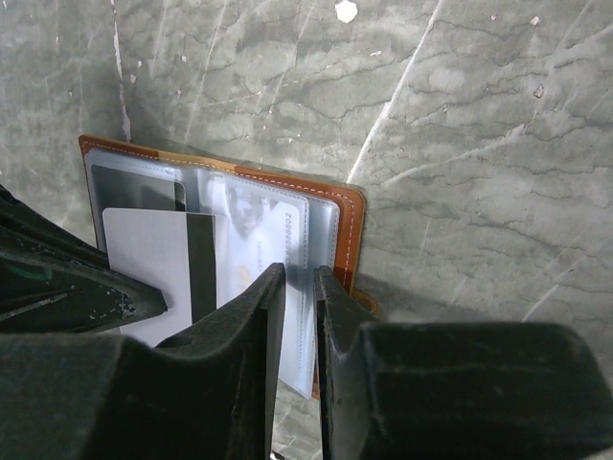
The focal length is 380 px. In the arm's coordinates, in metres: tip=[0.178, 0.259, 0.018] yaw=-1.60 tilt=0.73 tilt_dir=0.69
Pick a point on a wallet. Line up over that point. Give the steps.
Wallet: at (273, 216)
Going straight down, the gripper lands at: (307, 268)
Offset right in the image ≈ -0.016 m
Offset up in the image ≈ 0.020 m
Image right, in the arm's axes = (cos(yaw), sin(yaw)) = (cos(-1.60), sin(-1.60)) = (-0.029, -1.000)
Image up, in the arm's axes = (-sin(yaw), cos(yaw)) = (1.000, -0.029)
Move = offset right * image right + offset up * image up = -0.016 * (-0.029, -1.000) + 0.020 * (1.000, -0.029) = (0.020, 0.015) m
Target = tip + move = (0.178, 0.259) + (0.020, 0.015) = (0.198, 0.274) m
Distance to move = sqrt(0.020^2 + 0.015^2) = 0.025 m
Lined up before the move (within 0.02 m)? 0.025 >= 0.02, so no
